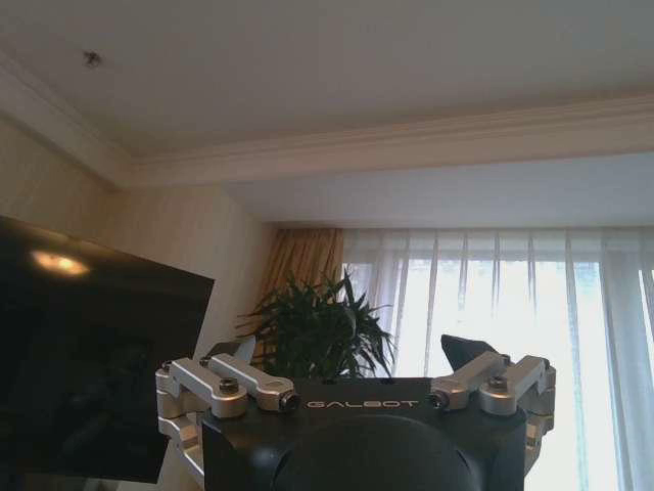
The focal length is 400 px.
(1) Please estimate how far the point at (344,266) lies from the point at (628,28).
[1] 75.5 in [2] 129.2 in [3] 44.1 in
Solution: 1
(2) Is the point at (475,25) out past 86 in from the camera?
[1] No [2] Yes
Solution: 1
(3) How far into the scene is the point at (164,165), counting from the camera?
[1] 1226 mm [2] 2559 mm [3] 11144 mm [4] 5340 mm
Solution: 2
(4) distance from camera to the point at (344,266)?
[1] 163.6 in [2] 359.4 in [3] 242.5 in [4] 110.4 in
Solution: 4
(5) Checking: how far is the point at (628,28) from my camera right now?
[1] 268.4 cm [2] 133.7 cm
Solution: 2
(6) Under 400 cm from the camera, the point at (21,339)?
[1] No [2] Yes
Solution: 2
